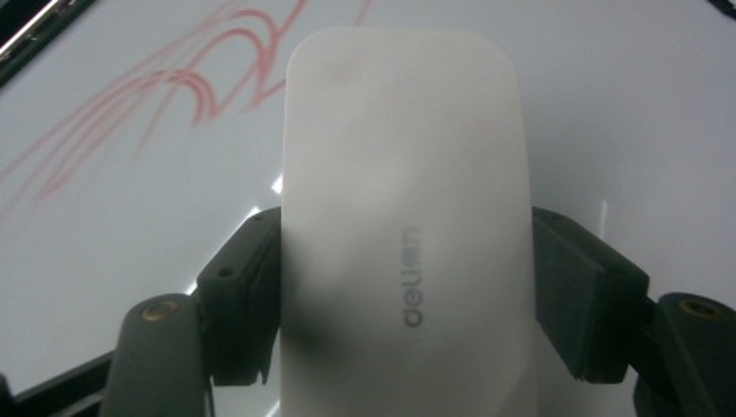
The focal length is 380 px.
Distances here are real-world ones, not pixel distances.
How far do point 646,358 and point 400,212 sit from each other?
0.06 m

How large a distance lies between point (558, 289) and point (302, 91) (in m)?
0.08

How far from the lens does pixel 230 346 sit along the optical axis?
7.1 cm

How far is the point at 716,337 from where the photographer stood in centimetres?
5.6

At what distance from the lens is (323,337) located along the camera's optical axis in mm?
87

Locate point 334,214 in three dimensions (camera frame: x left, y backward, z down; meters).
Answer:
(0.008, -0.091, 0.001)

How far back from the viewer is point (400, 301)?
89 mm

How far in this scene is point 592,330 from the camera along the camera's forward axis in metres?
0.07

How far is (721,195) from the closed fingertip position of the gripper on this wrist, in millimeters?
230

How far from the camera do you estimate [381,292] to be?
0.09 m

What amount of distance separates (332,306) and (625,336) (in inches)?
2.35

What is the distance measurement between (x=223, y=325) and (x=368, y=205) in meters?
0.04

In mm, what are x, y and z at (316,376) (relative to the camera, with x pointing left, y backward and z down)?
(12, -86, 38)

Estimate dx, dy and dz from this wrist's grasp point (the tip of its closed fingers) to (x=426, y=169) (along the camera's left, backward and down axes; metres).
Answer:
(-0.005, 0.020, -0.017)

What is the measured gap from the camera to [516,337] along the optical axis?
0.09m

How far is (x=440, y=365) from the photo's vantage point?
0.285 ft

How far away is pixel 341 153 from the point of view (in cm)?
9.4

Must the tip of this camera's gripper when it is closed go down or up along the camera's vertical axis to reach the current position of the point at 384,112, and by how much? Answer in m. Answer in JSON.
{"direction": "up", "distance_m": 0.032}

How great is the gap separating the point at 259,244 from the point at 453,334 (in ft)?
0.16

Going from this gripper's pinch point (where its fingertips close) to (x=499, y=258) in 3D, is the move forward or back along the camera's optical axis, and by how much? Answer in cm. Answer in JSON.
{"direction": "back", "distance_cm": 2.2}

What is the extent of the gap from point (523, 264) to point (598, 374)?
2.7 cm

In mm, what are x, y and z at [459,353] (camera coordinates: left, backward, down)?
(-21, -88, 34)
